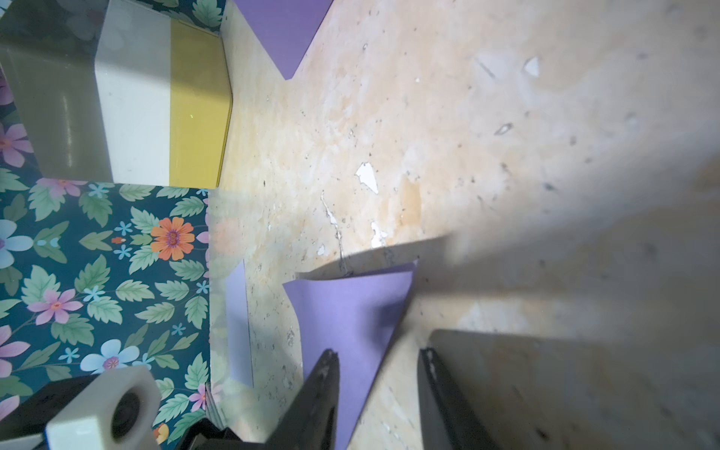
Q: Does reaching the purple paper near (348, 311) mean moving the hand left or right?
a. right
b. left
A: b.
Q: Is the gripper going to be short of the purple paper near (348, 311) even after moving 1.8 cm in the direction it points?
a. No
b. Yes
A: b.
